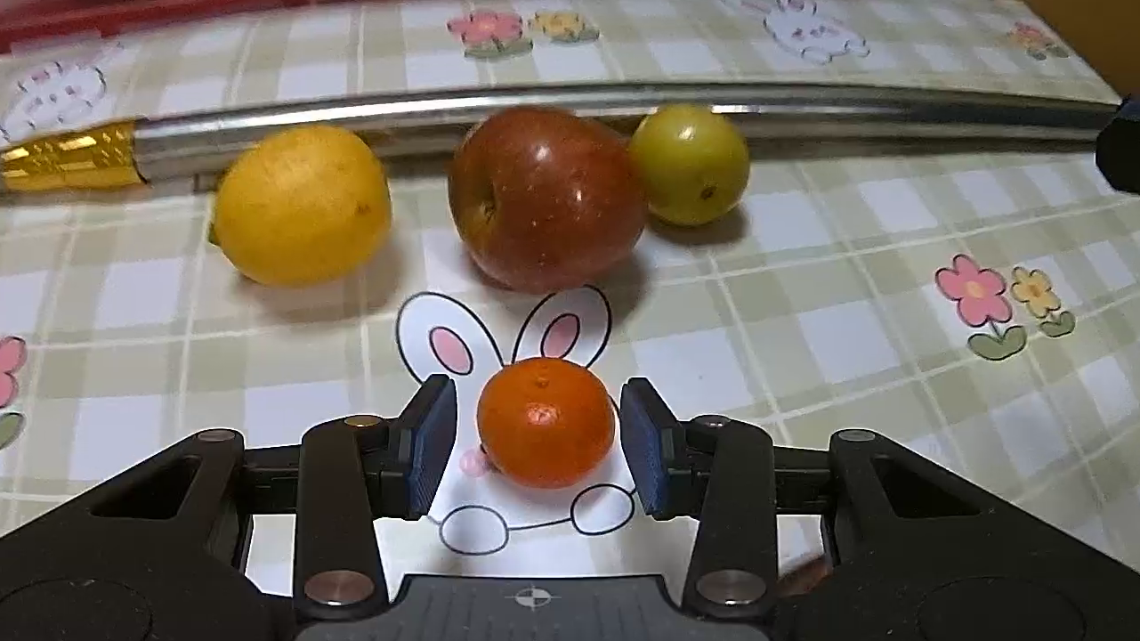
To make space for a caption beside the apple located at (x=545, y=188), away from the big yellow fruit located at (x=303, y=204), should the image be padded on the left or right edge? Format: JSON

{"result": "right"}

Sliding the big yellow fruit located at (x=303, y=204) away from the apple? Push it left or right, as the camera sees it? Format: JSON

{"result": "left"}

